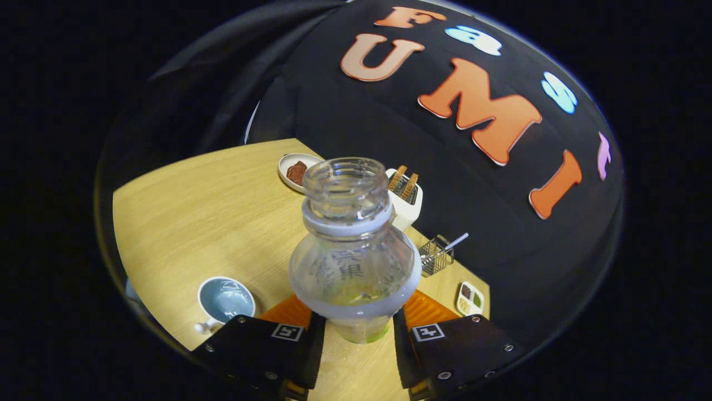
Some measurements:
The point at (255, 171) and the white cup at (225, 301) are 41.0 centimeters apart.
The distance between the camera and the metal utensil at (457, 241) comes out to 45.3 centimeters.
The direct distance between the metal utensil at (457, 241) and the small divided dish at (470, 298) works out to 23.4 centimeters.
The small divided dish at (470, 298) lies at roughly 43.6 centimeters from the camera.
The white cup at (225, 301) sits 18.2 centimeters from the camera.
